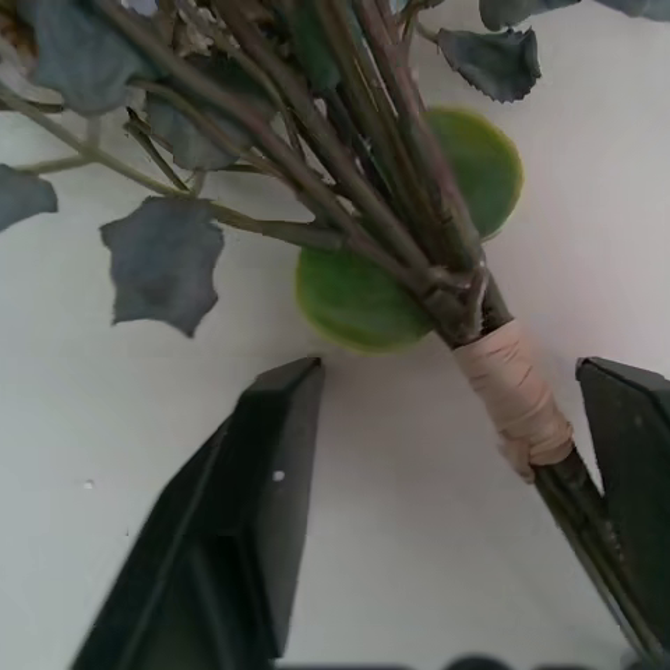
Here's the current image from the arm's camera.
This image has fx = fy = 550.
I need the length of the tan-taped stem. [cm] Just the number.
=> 2.6
In the real world, how wide is the tan-taped stem, in cm? Just the number.
=> 1.2
Estimate depth: the tan-taped stem. [cm] Just the number.
=> 9.4
